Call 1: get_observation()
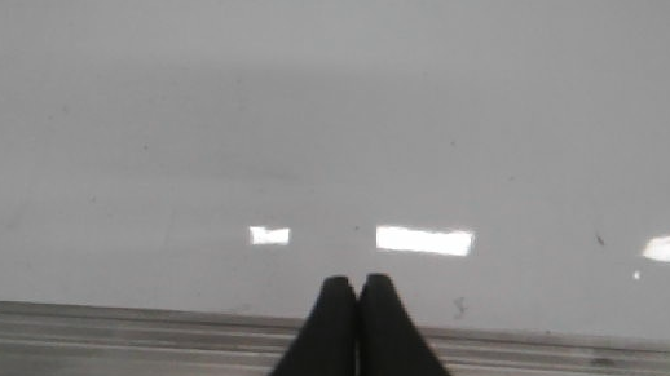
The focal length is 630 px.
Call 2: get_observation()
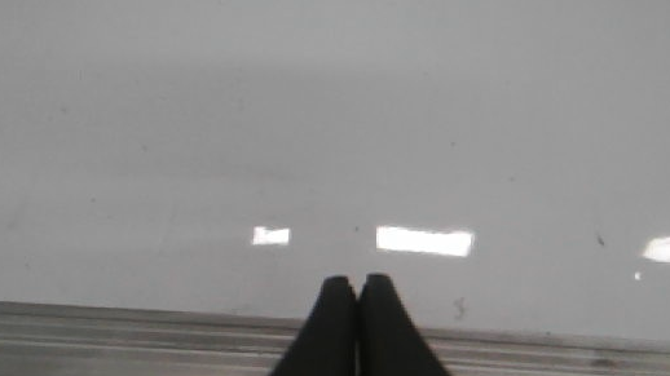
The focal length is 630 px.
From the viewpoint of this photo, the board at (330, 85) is 165mm away.
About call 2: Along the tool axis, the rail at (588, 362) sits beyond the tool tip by 34mm.
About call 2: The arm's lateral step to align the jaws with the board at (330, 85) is 8mm to the left.
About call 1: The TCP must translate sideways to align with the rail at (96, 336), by 65mm to the left.
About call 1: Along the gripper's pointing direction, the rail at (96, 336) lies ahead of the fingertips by 32mm.
